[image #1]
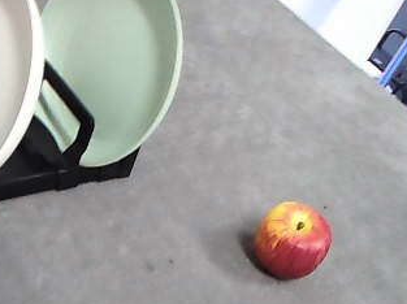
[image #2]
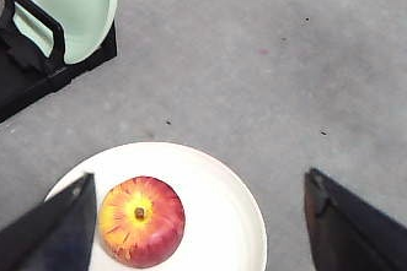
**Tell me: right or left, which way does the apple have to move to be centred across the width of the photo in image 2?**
Right

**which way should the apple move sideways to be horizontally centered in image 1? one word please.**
Left

